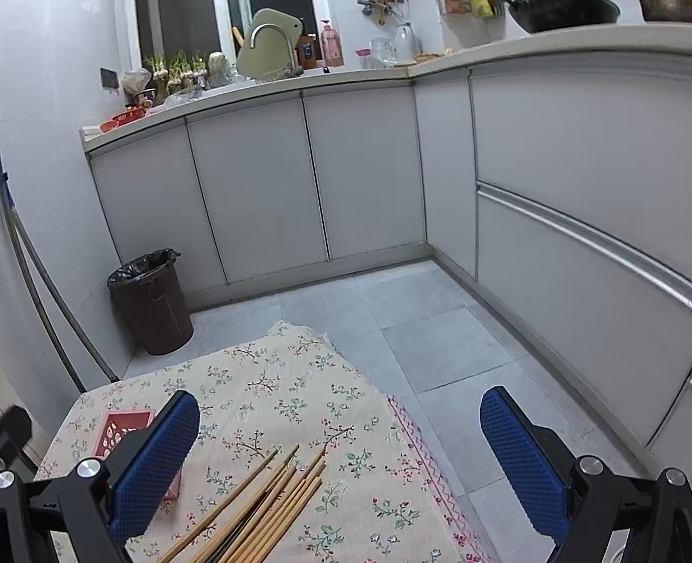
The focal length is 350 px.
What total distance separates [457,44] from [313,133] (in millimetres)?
852

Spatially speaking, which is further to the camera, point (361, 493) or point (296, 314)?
point (296, 314)

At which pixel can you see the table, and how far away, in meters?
(404, 546), 0.266 meters

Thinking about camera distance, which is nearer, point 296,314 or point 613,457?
point 613,457

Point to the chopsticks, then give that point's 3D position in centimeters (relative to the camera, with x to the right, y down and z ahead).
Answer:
(245, 529), at (-10.9, 26.8, 29.8)

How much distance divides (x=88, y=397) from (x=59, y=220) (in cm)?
58.5

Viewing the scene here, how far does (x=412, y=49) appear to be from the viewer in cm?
140.8

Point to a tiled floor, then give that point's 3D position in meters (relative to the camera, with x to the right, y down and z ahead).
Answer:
(421, 313), at (0.242, 0.102, 1.107)

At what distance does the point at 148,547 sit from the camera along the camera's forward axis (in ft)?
0.883

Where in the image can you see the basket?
[120,428]

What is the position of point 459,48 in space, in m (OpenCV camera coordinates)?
(0.518, -1.062, 1.273)

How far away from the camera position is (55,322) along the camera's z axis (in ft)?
2.236

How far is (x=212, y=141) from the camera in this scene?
1062 mm

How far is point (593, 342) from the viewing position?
0.581m

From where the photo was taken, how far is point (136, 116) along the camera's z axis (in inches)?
44.21

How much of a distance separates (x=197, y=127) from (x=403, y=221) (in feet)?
2.744

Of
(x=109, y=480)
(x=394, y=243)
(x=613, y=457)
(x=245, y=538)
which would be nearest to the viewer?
(x=109, y=480)

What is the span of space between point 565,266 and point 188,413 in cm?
75.2

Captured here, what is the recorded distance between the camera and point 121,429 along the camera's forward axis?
34.8cm

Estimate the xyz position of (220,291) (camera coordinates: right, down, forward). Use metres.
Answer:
(-0.488, 0.036, 1.300)

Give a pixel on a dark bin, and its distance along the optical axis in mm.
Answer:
(151,302), 997 mm

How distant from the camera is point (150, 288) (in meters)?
0.981

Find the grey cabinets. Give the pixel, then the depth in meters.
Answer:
(262, 194), 1.180 meters
